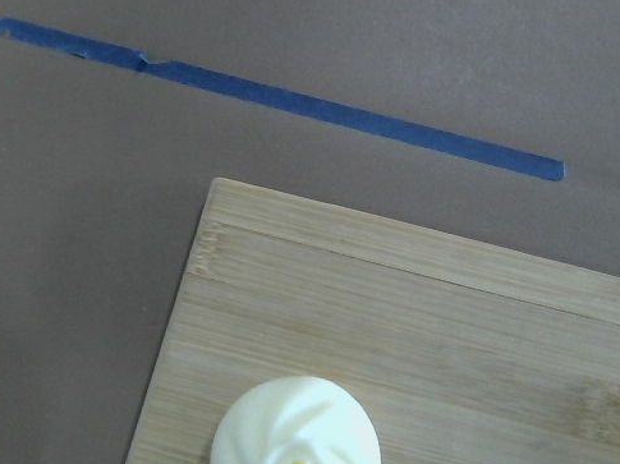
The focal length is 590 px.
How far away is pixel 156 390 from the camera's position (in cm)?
22.9

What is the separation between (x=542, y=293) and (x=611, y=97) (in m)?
0.103

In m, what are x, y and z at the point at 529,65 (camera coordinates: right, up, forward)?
(0.102, 0.077, 0.276)

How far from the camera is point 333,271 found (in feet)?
0.787

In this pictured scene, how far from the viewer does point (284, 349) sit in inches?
9.17

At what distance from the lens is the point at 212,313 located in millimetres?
234

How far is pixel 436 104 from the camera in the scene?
27.0 cm

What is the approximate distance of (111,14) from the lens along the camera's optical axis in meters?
0.270

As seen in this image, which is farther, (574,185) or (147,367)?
(574,185)

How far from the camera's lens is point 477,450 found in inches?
9.05

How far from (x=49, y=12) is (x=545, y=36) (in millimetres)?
232

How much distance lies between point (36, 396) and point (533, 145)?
24.0 cm

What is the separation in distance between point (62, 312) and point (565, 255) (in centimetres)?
21.7

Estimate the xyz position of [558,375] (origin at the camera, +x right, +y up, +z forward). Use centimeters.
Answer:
(9.7, -5.6, 23.7)

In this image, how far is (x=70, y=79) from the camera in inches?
10.37

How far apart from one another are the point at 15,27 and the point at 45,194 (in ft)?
0.268

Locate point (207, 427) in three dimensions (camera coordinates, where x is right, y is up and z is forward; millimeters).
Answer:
(-39, -75, 227)

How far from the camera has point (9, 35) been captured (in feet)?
0.872

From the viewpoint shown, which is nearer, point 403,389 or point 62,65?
point 403,389

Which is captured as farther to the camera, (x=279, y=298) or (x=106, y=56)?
(x=106, y=56)

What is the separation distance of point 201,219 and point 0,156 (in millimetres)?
96
